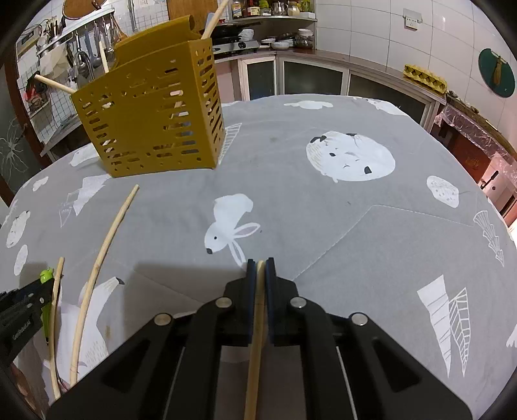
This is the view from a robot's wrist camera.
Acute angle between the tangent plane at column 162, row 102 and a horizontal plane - 90°
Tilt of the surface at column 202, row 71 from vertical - 0°
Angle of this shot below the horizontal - 51°
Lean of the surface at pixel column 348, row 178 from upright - 90°
